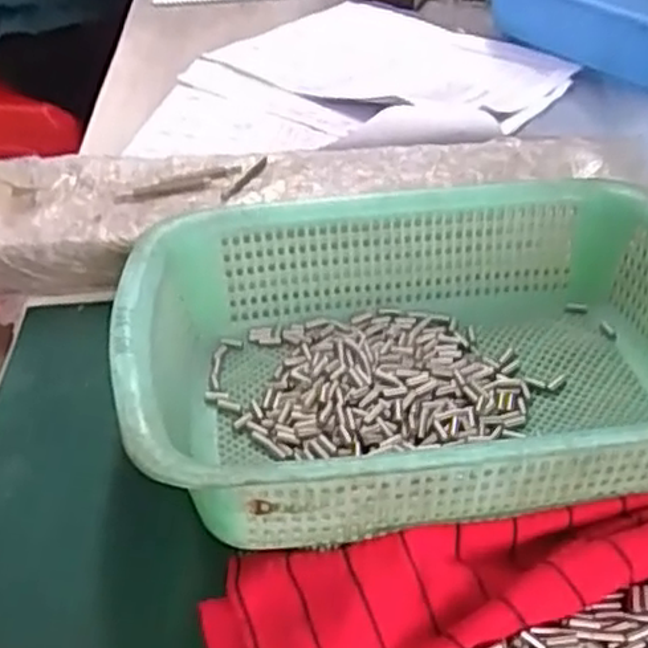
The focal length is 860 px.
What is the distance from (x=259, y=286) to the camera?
506 millimetres

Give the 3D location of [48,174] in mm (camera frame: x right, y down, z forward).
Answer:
(-178, -95, 591)

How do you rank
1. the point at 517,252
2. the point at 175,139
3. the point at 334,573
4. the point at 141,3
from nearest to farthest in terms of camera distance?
1. the point at 334,573
2. the point at 517,252
3. the point at 175,139
4. the point at 141,3

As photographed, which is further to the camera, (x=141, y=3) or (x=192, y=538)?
(x=141, y=3)

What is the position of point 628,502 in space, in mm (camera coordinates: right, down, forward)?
(135, 79, 364)

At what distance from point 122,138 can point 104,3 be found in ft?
2.189

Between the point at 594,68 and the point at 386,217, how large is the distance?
0.420 meters

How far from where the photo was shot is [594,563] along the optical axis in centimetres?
34.1

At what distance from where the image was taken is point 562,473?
0.351 m

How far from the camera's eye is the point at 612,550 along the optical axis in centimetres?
34.2

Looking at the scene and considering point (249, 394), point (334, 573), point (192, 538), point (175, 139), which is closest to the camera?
point (334, 573)

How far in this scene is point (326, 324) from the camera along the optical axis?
1.653 ft

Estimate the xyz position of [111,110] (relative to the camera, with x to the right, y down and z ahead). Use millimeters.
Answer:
(-181, -181, 785)

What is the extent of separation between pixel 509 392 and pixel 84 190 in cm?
30.6

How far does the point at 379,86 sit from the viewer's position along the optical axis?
0.797 m

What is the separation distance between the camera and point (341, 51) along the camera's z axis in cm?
85.8

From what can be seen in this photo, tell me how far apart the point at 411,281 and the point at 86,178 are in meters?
0.231

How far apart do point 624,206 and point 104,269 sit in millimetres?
313

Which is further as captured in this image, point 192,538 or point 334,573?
point 192,538

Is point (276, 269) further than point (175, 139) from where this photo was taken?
No

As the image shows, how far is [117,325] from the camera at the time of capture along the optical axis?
39.4 cm

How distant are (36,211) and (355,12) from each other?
52.0 centimetres

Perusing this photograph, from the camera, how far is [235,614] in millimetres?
357
